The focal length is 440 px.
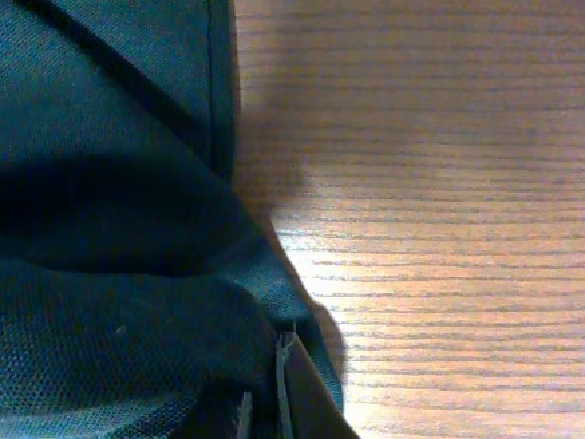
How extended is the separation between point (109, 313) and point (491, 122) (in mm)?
127

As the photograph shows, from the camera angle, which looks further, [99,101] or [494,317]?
[494,317]

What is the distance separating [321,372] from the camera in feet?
0.515

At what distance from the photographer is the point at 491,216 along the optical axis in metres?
0.152

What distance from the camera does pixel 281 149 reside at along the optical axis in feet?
0.461

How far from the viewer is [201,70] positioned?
130 millimetres

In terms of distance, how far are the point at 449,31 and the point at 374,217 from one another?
0.205ft

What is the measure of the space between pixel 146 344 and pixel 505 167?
12.5 centimetres

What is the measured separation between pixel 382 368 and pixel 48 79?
15.0cm

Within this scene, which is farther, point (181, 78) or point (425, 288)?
point (425, 288)

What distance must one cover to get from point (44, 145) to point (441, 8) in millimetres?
130

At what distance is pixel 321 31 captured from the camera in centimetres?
13.3

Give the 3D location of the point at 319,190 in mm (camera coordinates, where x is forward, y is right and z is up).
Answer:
(145, 9, 10)

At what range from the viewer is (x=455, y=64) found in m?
0.138

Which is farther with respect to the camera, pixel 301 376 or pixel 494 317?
pixel 494 317

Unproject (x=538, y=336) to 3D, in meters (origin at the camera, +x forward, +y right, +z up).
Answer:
(0.165, 0.090, -0.043)

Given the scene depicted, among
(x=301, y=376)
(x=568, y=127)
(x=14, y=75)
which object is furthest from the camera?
(x=568, y=127)

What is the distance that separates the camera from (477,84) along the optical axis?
14.0 centimetres

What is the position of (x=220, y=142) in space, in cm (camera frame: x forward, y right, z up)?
(13.6, -2.3, 2.4)

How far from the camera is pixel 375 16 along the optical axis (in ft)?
0.435

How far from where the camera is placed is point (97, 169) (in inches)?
5.23

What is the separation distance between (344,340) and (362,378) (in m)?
0.017

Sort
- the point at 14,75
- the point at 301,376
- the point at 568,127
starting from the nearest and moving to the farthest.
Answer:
the point at 301,376
the point at 14,75
the point at 568,127
